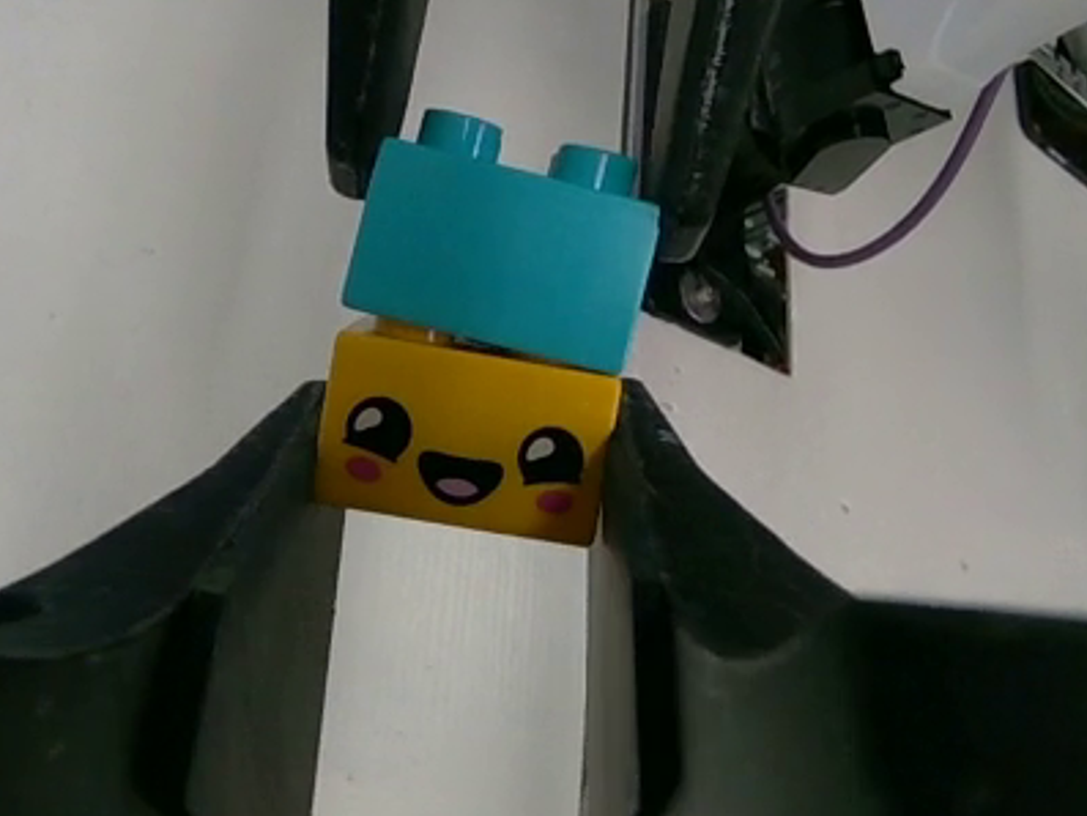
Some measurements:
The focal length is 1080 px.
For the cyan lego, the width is 1.8 centimetres.
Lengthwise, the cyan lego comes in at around 3.0 centimetres.
